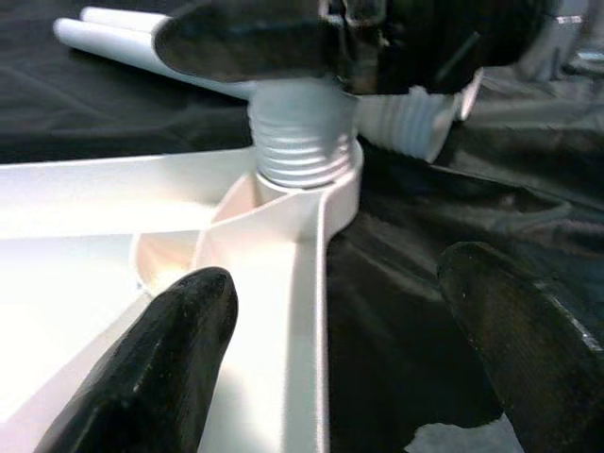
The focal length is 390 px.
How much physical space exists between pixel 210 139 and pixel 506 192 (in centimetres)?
16.7

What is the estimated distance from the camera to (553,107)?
0.240 metres

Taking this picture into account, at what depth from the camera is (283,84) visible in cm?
14.0

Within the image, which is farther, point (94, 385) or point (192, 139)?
point (192, 139)

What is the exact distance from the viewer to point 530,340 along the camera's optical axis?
6.9 cm

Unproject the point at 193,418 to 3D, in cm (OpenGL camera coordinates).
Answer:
(-2.2, -3.6, -7.2)

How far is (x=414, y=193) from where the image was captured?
198mm

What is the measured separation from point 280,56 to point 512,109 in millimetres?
188

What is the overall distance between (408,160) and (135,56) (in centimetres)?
20.6

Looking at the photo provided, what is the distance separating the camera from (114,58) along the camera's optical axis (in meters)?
0.281

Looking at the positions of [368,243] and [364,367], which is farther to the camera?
[368,243]

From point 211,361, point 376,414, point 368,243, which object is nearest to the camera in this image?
point 211,361

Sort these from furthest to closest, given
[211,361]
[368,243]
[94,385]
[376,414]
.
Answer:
[368,243]
[376,414]
[211,361]
[94,385]

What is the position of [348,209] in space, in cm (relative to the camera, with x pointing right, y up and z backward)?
(1.9, 1.0, -18.2)

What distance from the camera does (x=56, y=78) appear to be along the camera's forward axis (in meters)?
0.278

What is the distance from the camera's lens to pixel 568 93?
0.247 m

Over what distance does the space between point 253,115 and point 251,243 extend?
0.056 m

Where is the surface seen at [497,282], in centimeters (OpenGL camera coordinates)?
(4.0, -1.1, -8.1)

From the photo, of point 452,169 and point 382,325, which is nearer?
point 382,325

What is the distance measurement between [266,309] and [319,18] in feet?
0.349

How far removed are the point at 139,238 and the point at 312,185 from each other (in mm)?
87

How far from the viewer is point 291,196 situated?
16.6 centimetres

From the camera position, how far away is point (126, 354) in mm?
61
